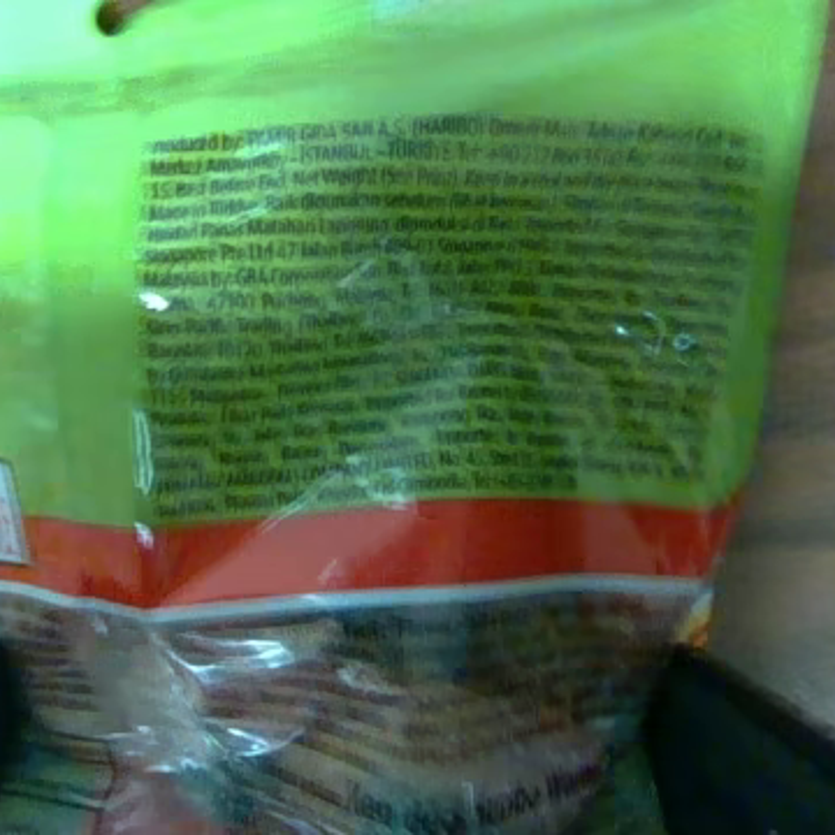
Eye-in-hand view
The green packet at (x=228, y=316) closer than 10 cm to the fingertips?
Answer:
Yep.
